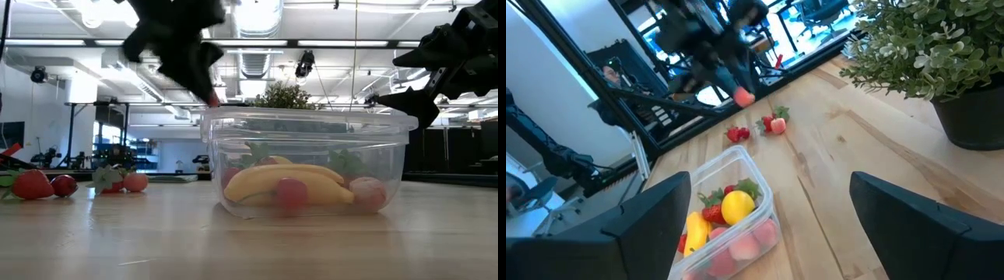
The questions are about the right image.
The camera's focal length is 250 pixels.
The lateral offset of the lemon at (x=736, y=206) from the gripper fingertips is three centimetres to the left.
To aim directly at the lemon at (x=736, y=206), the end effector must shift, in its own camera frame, down.
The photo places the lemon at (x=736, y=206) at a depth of thirty-two centimetres.
